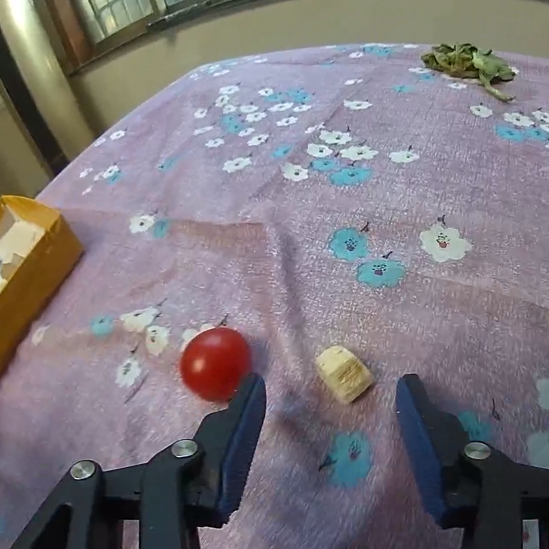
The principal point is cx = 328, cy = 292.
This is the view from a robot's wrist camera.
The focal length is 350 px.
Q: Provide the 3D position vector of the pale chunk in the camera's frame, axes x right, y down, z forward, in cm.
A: [0.7, 3.3, 12.5]
